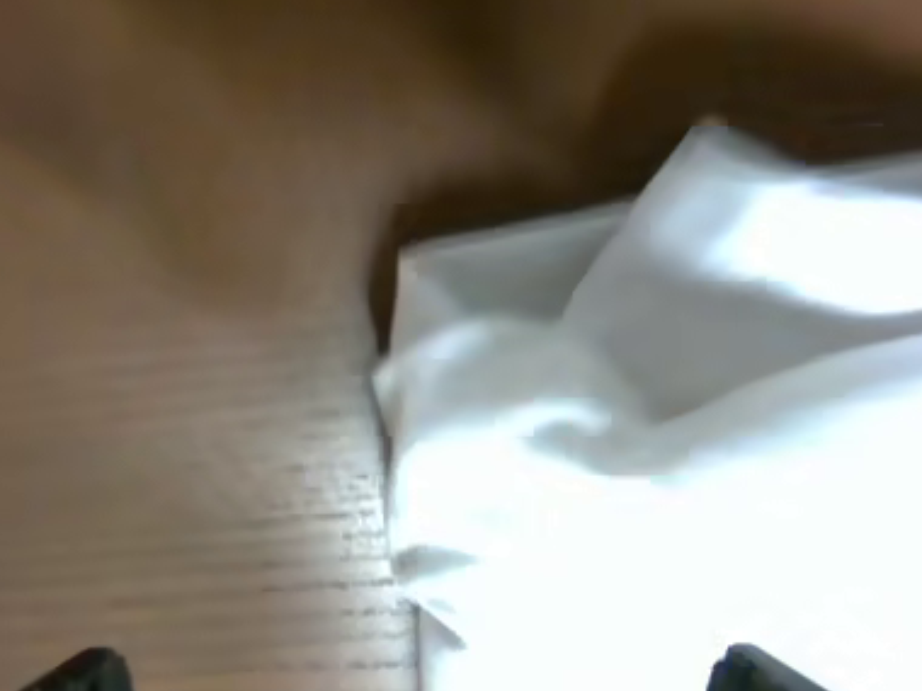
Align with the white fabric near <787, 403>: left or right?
Right.

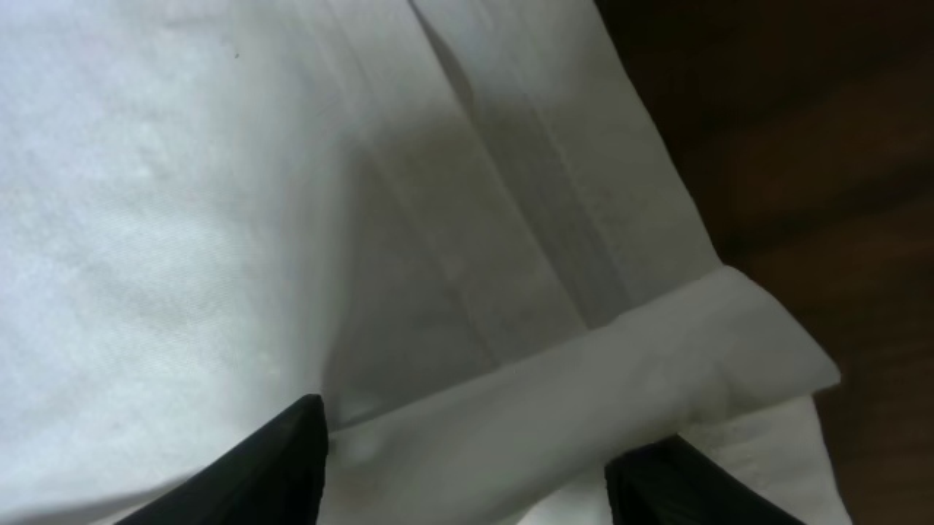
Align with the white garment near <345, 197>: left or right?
Left.

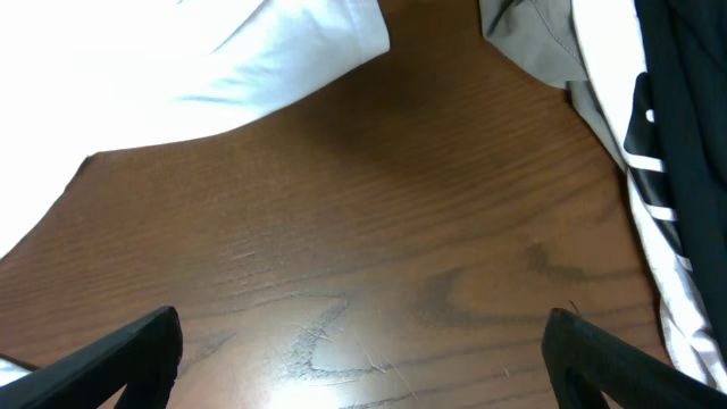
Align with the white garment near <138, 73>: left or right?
Left.

